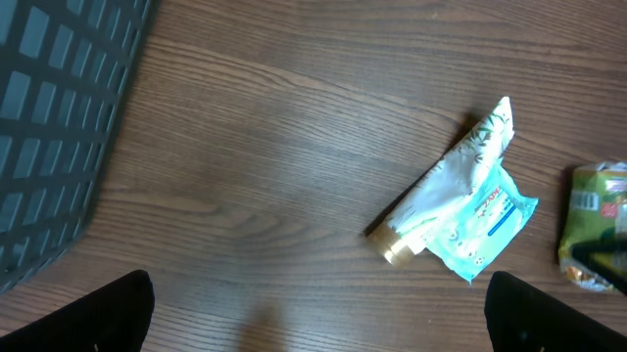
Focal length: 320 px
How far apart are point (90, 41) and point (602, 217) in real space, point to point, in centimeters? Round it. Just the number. 52
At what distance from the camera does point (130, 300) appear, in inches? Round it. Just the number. 3
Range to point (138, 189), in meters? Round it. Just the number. 0.34
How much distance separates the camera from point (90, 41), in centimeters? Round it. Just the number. 23
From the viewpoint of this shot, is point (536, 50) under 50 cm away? Yes
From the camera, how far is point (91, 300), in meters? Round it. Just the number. 0.07
